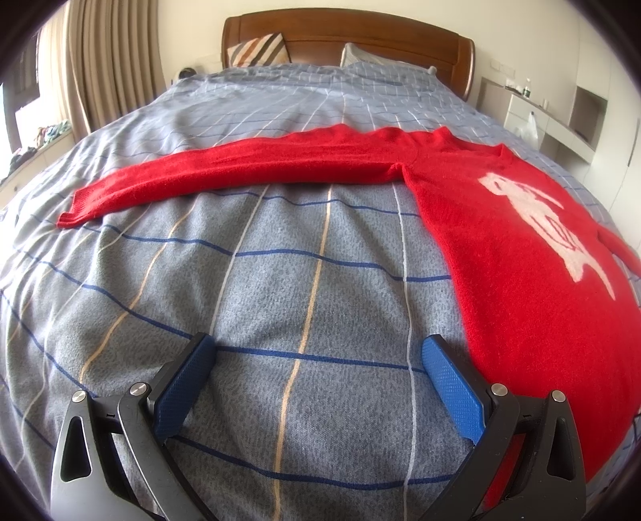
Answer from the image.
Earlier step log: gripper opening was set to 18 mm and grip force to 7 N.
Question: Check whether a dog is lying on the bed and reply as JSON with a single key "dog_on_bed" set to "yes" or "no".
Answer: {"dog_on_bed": "no"}

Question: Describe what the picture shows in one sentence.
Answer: A gripper with two blue-padded fingers is in front of a bed with a grey-blue lined bedspread, where a red sweater with a pale animal design is spread out with one sleeve stretched to the left.

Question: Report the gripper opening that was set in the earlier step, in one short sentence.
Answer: The gripper opening was set to 18 mm.

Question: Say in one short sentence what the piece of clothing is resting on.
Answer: The red sweater is lying on a grey-blue bedspread with a pattern of lines.

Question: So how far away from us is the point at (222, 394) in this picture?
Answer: Approximately 7.8 centimeters

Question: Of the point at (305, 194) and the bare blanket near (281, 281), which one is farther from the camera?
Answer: The point at (305, 194)

